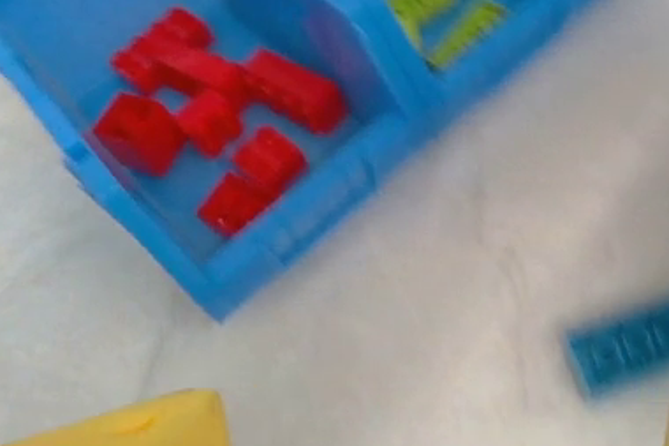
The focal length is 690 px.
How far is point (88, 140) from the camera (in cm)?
33.1
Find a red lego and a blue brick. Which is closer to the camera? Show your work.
Red lego: at (280, 83), depth ≈ 42.5 cm
Blue brick: at (617, 351), depth ≈ 33.0 cm
Depths: 33.0 < 42.5
Closer to the camera: blue brick
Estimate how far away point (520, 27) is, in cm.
40.2
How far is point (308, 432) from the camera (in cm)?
34.3
